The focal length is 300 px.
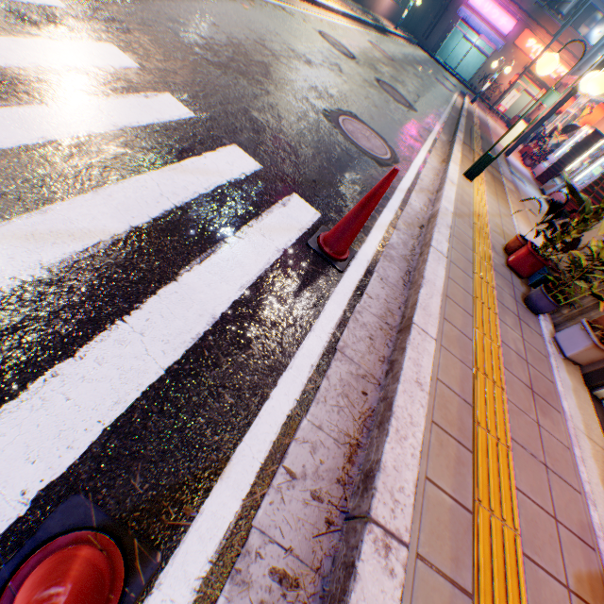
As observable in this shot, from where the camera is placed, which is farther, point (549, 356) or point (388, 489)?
point (549, 356)

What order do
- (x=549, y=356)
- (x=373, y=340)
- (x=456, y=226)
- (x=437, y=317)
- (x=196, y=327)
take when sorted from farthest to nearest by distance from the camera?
1. (x=456, y=226)
2. (x=549, y=356)
3. (x=437, y=317)
4. (x=373, y=340)
5. (x=196, y=327)

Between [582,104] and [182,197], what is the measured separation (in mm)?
21952

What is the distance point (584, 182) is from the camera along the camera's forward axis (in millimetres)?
8852

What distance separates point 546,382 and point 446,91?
2036cm

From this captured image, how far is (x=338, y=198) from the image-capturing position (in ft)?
10.9

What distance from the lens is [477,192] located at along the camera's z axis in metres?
5.75

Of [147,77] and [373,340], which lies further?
[147,77]

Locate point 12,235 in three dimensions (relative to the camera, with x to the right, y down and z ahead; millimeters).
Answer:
(-1386, -319, 1447)

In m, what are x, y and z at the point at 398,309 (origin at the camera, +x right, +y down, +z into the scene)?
(0.85, 0.06, 2.65)

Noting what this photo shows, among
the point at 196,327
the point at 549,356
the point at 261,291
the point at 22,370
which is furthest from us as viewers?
the point at 549,356

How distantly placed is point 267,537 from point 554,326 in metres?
4.10

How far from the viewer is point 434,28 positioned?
28.1 meters

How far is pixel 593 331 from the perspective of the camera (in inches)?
130

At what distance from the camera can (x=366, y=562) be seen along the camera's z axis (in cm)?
120

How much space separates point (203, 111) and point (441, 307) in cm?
290

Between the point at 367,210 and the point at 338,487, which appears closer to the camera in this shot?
the point at 338,487

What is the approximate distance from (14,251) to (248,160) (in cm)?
199

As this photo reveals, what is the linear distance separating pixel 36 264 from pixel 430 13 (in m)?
39.5

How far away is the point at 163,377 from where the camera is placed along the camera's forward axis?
4.66 ft

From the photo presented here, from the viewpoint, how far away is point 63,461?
3.60 ft

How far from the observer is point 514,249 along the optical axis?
433 centimetres

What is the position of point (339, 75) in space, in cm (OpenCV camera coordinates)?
(81, -495, 659)
